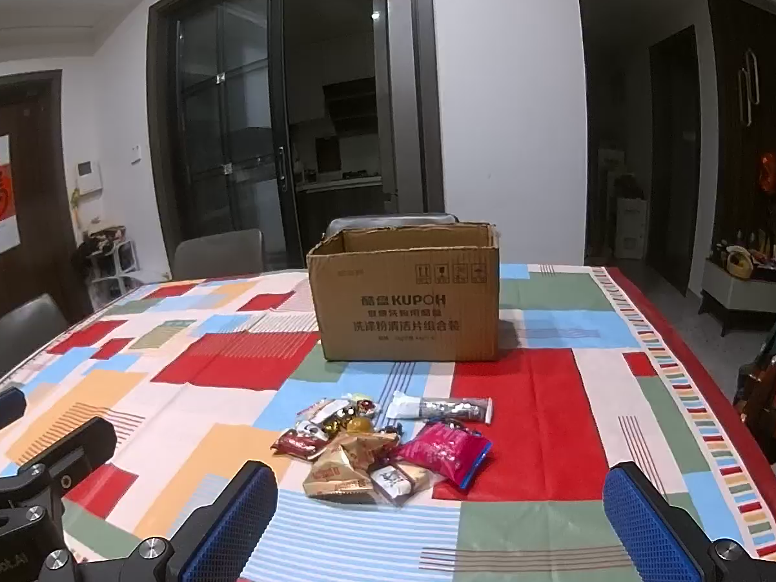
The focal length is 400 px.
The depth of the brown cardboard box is 18.6 inches.
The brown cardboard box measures 9.0 inches across.
